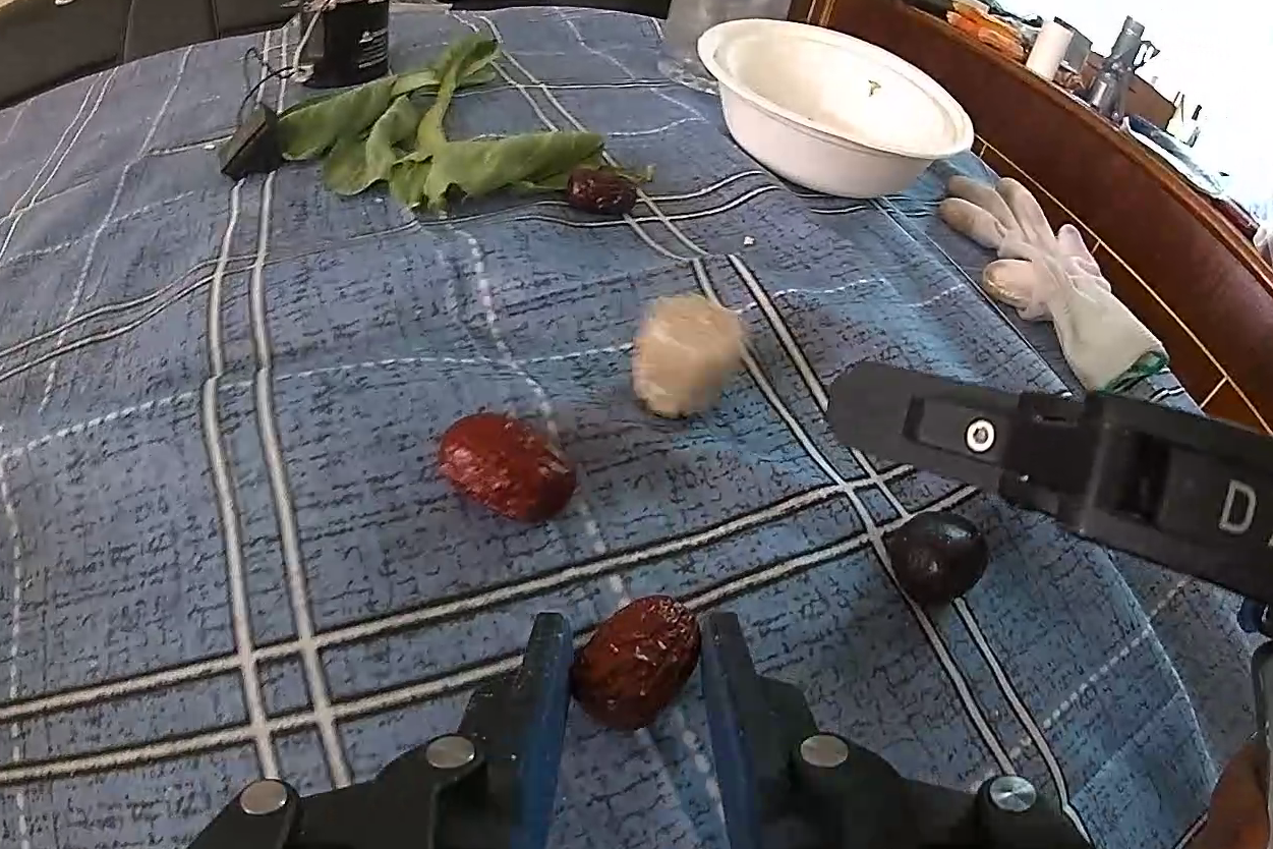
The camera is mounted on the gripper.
Input: Let me know the depth of the dark plum.
Output: About 0.141 m from the camera.
Input: Let me know the depth of the wooden ledge.
Output: About 0.451 m from the camera.
Input: Let me know the depth of the pale fuzzy ball.
Output: About 0.154 m from the camera.
Input: Let me know the depth of the red date.
Output: About 0.113 m from the camera.
Input: Let me know the depth of the blue checked cloth.
Output: About 0.146 m from the camera.
Input: Any idea how wide the pale fuzzy ball is?
Output: I'd estimate 0.029 m.
Input: Measure the red date for me, longest side.
Output: It measures roughly 0.029 m.
Input: In the real world, how wide is the red date?
Output: My estimate is 0.021 m.
